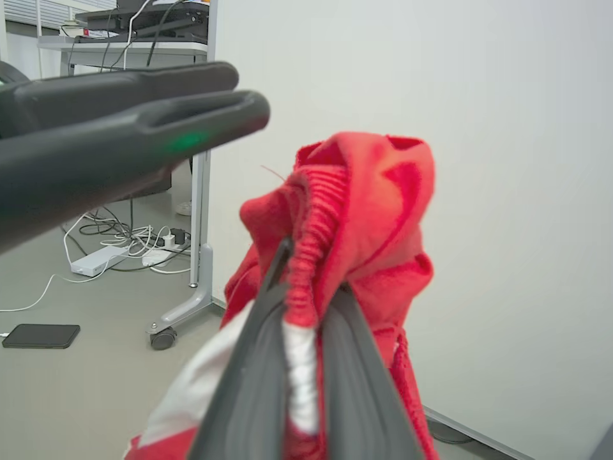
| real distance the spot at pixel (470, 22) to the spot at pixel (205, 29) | 73.3 cm |
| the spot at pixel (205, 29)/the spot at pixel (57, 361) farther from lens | the spot at pixel (205, 29) |
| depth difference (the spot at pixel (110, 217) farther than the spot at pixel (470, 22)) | 111.8 cm |
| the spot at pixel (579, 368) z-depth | 50.6 cm |
